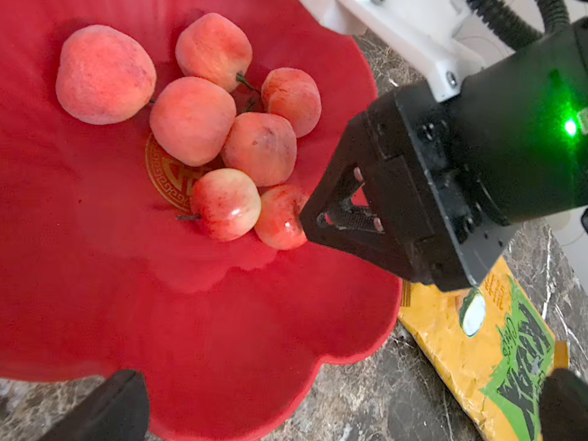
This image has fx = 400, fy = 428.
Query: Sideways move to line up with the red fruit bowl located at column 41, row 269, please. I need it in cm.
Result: 11.1 centimeters left
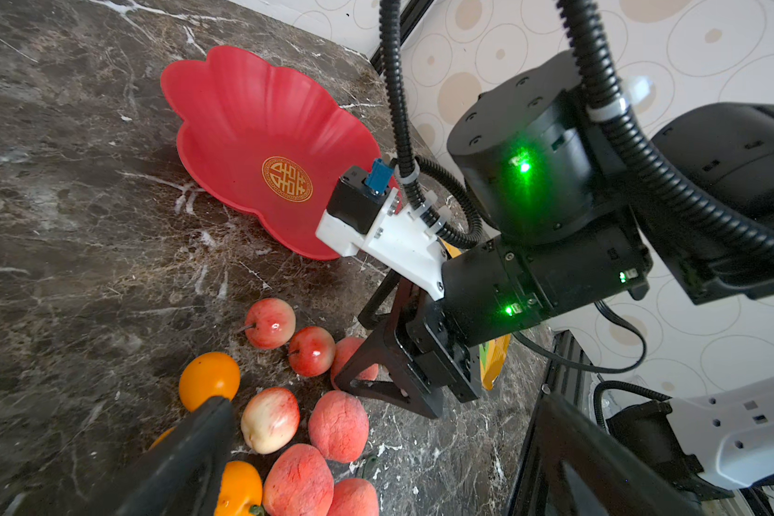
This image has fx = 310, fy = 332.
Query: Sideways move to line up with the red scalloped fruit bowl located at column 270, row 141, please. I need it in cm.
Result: 13.1 centimeters left
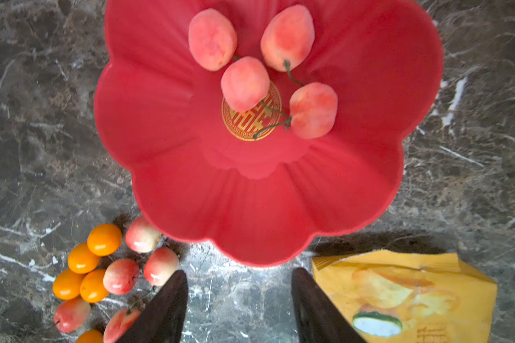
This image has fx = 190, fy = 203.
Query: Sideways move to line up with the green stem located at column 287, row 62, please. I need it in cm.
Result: 3.7 centimeters right
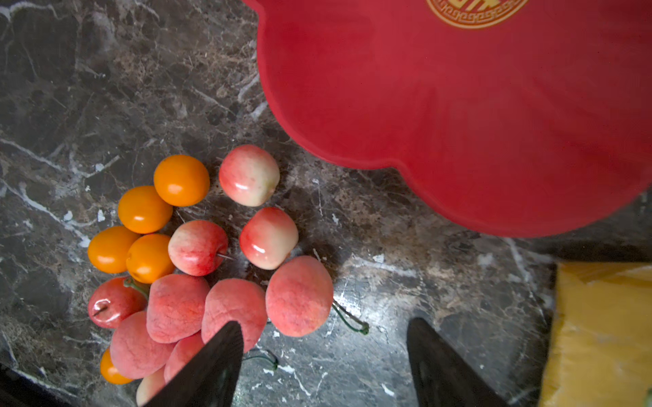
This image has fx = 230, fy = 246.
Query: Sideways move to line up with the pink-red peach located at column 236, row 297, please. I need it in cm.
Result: 5.5 centimeters left
